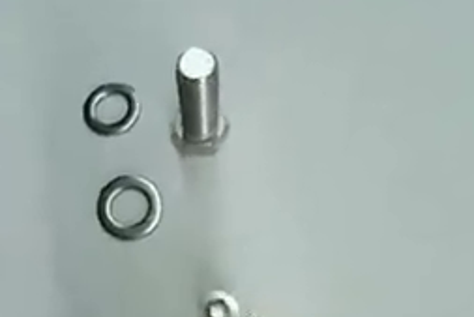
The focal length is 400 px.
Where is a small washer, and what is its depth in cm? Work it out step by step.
Location: (126, 182)
Endpoints: (129, 175), (129, 239)
Size in pixels = 239 − 175 = 64 px
True size ≈ 3.6 cm
Distance from the camera = focal length × true size / size in pixels = 400 × 3.6 / 64 = 22.5 cm
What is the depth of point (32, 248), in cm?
20.4
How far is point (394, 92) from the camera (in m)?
0.25
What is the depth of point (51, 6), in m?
0.27
